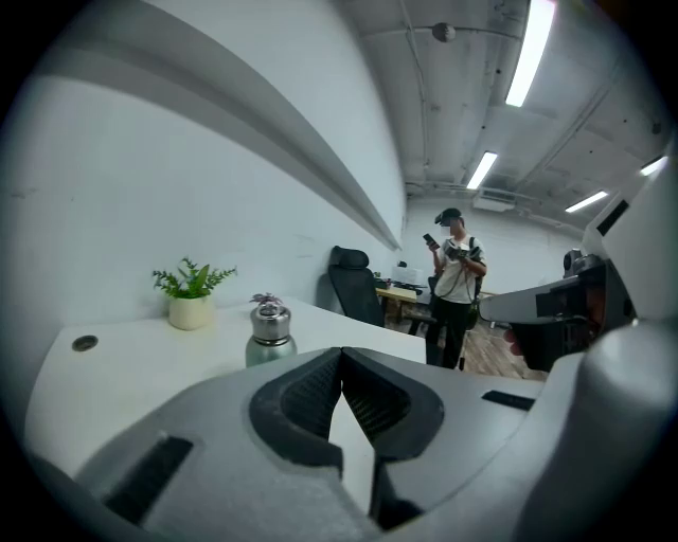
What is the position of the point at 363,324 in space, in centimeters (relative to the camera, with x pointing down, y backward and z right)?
(20.1, -55.0, 9.2)

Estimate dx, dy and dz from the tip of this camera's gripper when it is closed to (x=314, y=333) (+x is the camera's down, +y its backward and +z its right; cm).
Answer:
(13.2, -31.9, -7.6)

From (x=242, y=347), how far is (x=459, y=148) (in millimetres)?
3822

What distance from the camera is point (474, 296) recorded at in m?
1.225

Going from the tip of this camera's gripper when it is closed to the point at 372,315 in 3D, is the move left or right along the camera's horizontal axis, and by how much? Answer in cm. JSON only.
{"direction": "right", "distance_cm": 24.9}

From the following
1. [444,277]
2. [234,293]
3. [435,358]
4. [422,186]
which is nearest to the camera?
[234,293]

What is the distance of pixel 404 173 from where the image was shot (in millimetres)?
3227

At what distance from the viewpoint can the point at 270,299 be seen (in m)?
0.464

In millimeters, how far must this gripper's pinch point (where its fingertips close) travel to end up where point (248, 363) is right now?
166

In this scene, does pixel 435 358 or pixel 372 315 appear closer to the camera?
pixel 435 358

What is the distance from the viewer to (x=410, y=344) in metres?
0.419

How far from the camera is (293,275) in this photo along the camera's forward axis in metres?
0.810

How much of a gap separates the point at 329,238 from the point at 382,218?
922 mm

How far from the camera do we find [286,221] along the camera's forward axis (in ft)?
2.326

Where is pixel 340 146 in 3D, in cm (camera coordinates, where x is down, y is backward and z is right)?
(-64.0, -71.6, 1.3)

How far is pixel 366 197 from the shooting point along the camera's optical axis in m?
1.200

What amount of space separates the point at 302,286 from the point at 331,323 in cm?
41.4

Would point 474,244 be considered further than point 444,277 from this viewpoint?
No

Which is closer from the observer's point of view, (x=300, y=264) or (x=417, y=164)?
(x=300, y=264)

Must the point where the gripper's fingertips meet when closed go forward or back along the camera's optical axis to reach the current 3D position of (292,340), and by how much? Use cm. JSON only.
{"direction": "forward", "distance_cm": 9.8}

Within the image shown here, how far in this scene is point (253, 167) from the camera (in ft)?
1.646

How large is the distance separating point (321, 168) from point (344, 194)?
0.348m

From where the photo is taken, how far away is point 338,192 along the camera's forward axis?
1.078 meters

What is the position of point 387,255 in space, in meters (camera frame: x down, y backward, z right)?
(-0.257, -3.063, 0.966)

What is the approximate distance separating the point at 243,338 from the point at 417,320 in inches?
45.40

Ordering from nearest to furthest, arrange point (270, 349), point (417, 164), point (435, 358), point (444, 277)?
point (270, 349)
point (435, 358)
point (444, 277)
point (417, 164)

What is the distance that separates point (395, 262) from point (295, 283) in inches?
144.05
